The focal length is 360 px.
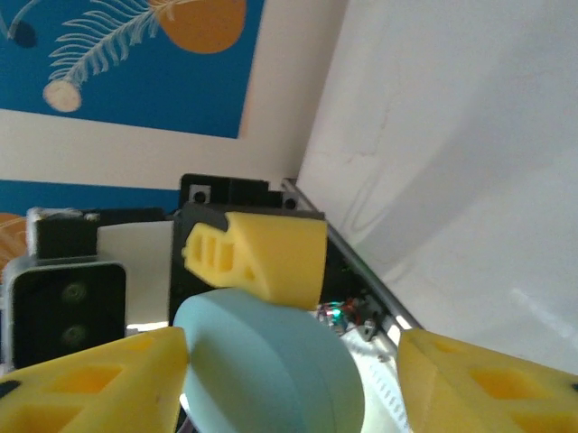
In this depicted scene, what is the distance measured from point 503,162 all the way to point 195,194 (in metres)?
0.33

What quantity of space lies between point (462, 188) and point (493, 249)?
0.07 m

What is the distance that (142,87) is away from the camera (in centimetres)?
61.1

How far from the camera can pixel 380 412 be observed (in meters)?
0.51

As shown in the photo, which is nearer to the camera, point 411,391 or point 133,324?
point 411,391

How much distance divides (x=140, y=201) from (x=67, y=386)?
2.291 feet

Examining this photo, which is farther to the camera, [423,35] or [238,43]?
[238,43]

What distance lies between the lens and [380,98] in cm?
52.8

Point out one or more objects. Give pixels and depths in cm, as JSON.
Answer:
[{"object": "case", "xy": [271, 369], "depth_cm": 7.9}]

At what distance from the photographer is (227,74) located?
65.1cm

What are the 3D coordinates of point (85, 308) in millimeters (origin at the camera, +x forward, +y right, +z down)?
(142, -81, 37)

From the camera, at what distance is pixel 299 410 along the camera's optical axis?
0.242ft

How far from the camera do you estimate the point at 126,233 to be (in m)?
0.16

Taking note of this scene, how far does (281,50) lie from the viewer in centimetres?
66.6

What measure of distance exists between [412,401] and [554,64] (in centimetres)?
36.4

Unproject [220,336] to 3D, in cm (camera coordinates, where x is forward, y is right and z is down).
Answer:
(9.1, -1.7, 3.1)

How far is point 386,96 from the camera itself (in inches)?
20.33

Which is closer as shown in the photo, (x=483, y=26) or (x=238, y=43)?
(x=483, y=26)
